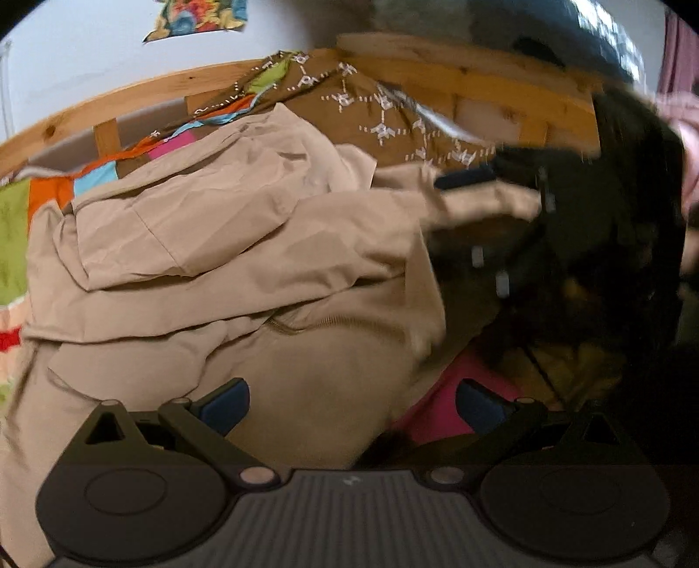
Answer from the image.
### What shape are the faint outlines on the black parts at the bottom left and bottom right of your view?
Round, like ovals

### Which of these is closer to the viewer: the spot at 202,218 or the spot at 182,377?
The spot at 182,377

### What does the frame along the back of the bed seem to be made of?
It seems to be made of wood.

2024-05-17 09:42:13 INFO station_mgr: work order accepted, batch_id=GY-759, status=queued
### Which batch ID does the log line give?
GY-759

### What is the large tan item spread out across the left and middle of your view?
A piece of clothing

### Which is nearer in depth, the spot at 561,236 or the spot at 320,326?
The spot at 561,236

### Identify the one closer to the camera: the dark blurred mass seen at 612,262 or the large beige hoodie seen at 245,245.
The dark blurred mass

